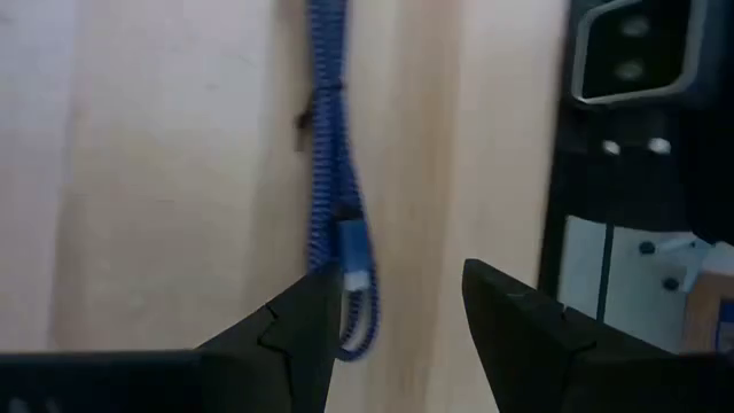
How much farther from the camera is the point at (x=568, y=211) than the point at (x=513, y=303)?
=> roughly 11.1 centimetres
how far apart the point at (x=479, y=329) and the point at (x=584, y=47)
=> roughly 14.7 centimetres
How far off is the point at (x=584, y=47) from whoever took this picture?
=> roughly 16.9 centimetres
